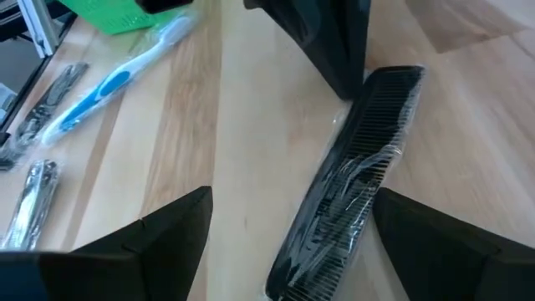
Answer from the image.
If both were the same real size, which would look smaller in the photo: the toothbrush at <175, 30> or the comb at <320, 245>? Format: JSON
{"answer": "the toothbrush"}

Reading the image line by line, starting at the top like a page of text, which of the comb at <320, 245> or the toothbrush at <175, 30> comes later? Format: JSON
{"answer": "the comb"}

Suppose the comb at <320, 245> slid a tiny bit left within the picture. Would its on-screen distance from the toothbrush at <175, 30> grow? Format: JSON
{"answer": "no"}

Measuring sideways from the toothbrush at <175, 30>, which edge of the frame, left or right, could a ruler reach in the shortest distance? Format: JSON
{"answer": "left"}

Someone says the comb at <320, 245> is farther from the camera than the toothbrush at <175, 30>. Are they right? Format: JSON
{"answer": "no"}

